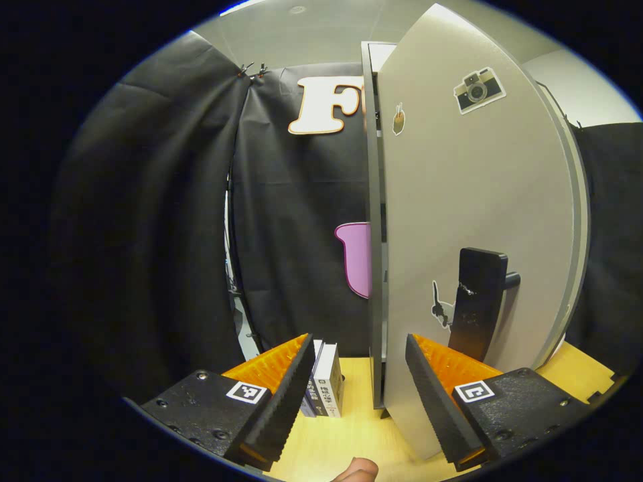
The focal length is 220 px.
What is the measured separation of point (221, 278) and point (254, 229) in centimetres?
21.2

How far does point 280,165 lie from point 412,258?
58.9 cm

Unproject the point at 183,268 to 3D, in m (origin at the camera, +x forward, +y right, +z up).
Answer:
(0.525, -0.406, -0.086)

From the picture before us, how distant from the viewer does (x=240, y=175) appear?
66.6cm

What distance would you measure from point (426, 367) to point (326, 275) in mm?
612

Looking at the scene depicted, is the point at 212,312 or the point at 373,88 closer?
the point at 373,88

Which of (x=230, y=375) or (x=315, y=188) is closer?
(x=230, y=375)

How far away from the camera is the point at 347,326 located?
2.336 ft

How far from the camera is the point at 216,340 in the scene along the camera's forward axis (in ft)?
1.947

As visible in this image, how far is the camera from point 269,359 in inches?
4.00

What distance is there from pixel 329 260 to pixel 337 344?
378mm

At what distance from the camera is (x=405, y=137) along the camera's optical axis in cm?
21.4

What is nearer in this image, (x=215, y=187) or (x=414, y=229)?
(x=414, y=229)

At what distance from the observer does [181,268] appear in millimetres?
519

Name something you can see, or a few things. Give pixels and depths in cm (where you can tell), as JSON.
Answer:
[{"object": "counter", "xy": [362, 435]}, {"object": "books", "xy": [327, 388], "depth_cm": 39.3}]

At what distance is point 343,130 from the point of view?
2.040ft

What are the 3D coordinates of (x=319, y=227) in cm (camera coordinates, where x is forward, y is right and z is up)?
(67.7, -0.8, 4.9)

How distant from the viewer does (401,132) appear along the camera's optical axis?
0.220 metres
